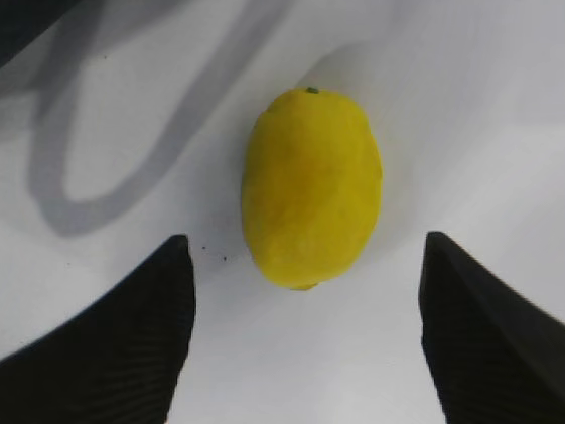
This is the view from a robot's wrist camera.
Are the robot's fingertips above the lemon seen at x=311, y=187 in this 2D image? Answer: no
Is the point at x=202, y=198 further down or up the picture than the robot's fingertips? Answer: up
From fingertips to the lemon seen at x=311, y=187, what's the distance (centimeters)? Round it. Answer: 4 cm
